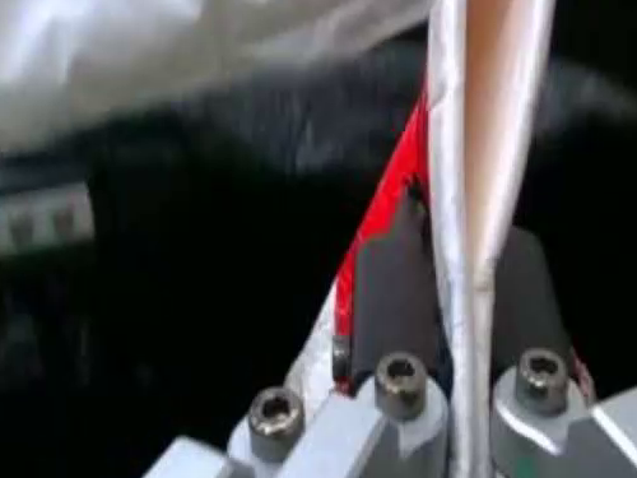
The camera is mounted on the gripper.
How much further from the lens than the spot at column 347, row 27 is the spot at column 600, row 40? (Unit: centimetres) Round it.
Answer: 19 cm
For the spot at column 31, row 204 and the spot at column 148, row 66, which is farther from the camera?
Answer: the spot at column 148, row 66
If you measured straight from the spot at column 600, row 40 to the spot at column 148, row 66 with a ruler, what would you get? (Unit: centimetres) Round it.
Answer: 56 cm
